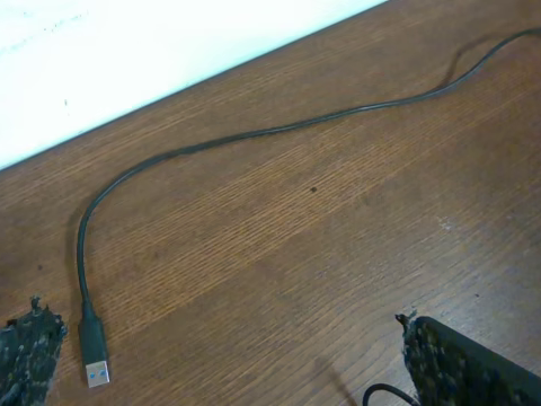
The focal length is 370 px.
### Could you estimate how far the point at (173, 369) is from the camera, in millimeters? Just the number.
223

### Between the point at (227, 31) and the point at (375, 24), which is further from where the shot was taken?
point at (375, 24)

### Pick the farther one: the point at (99, 240) or the point at (177, 130).
point at (177, 130)

